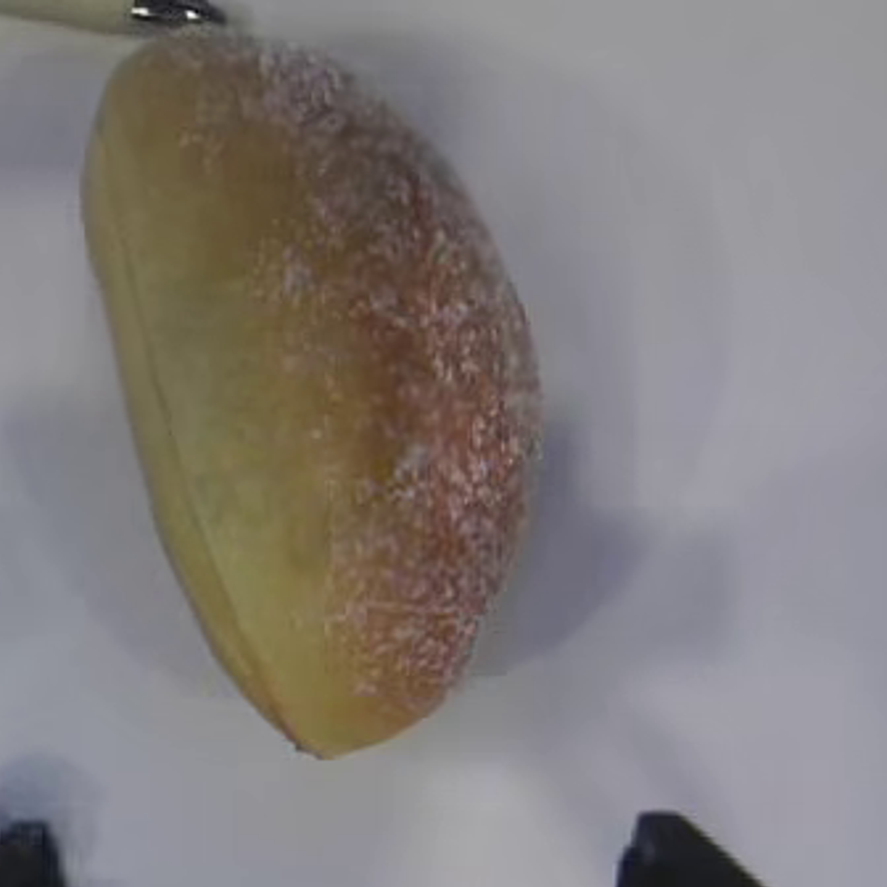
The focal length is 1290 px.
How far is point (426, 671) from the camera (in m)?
0.185
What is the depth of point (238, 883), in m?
0.230
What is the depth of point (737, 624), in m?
0.226
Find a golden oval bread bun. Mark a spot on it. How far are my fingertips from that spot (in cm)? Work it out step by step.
Where the fingertips would meet: pixel (329, 854), depth ≈ 12.1 cm
Golden oval bread bun: pixel (312, 370), depth ≈ 17.3 cm
Ahead = object depth - fingertip depth = 17.3 - 12.1 = 5.2 cm
Right of the fingertips ≈ -0.3 cm
Down from the fingertips ≈ -5.4 cm
Total distance = sqrt(ahead^2 + right^2 + down^2) = sqrt(5.2^2 + (-0.3)^2 + (-5.4)^2) = 7.5 cm
